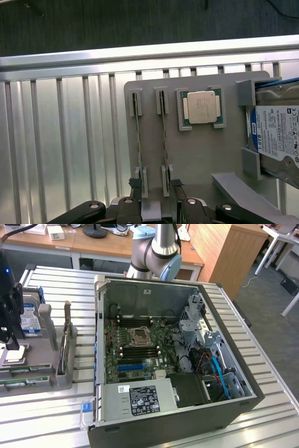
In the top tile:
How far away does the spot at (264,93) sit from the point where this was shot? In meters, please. approx. 0.228 meters
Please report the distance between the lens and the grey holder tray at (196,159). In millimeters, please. approx. 282 millimeters
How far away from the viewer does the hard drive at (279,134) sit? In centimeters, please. approx. 20.6 centimeters
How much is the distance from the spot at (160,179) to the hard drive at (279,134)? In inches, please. approx. 6.3 inches
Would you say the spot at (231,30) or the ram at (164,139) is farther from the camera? the spot at (231,30)
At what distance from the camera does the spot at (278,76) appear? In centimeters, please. approx. 28.9 centimeters
